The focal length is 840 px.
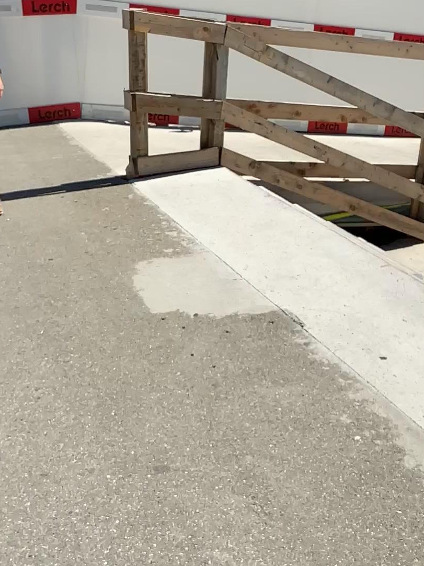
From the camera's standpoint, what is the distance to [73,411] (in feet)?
9.03

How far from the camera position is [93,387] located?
289 centimetres

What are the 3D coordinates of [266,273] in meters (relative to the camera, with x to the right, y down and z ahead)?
(0.25, -0.04, 3.81)

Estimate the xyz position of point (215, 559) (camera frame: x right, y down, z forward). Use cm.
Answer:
(1, 67, 205)

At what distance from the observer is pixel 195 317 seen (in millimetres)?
3416

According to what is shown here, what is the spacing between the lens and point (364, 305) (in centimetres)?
345

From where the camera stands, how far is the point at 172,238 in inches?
171

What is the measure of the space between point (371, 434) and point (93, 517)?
87 centimetres

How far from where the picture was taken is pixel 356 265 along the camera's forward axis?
387 centimetres

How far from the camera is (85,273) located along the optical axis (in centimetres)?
392

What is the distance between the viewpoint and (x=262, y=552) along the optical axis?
6.79 feet

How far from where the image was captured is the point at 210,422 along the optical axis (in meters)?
2.65

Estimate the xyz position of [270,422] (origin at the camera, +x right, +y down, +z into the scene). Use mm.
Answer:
(182, 437, 2634)
